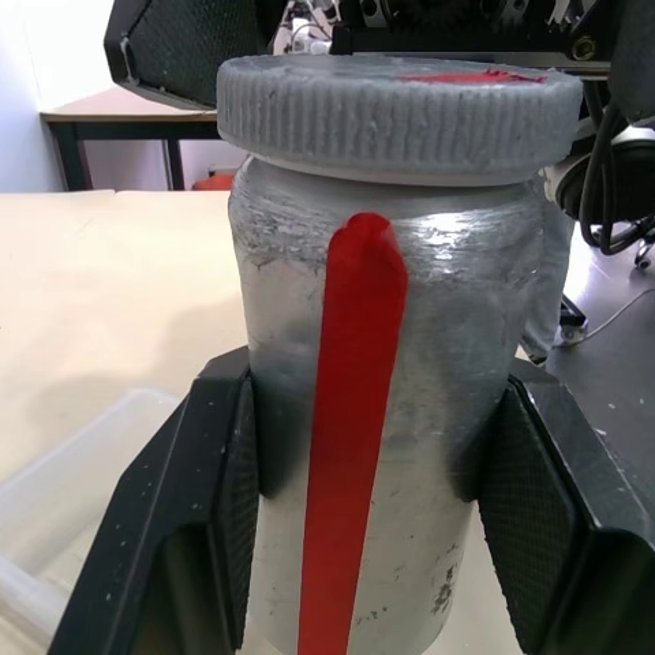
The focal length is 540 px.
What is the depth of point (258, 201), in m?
0.07
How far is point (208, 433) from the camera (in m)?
0.07
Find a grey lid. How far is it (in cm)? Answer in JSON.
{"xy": [375, 119], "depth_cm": 5.9}
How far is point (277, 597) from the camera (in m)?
0.10
